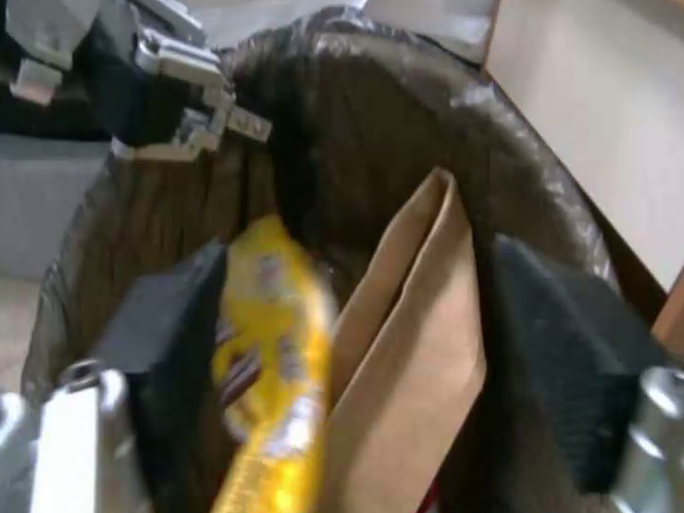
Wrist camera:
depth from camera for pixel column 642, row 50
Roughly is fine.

14 in

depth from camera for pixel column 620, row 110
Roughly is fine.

15 in

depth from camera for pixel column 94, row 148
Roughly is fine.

24 in

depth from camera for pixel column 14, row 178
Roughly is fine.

23 in

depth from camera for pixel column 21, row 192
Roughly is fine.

23 in

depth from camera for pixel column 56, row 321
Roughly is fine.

10 in

